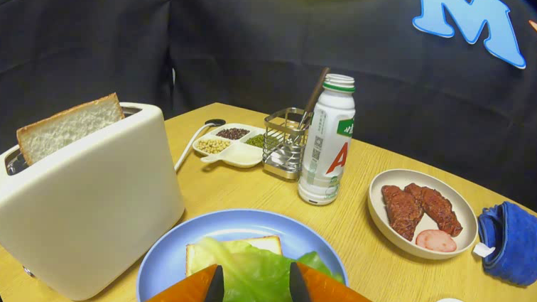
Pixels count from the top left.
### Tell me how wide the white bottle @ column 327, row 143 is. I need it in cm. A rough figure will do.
Maybe 6 centimetres.

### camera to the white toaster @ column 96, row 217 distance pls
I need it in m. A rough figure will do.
I'd say 0.17 metres.

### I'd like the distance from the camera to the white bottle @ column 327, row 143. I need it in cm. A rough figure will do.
It's roughly 28 centimetres from the lens.

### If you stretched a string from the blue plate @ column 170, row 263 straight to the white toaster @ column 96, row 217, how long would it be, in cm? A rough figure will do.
It comes to 10 centimetres.

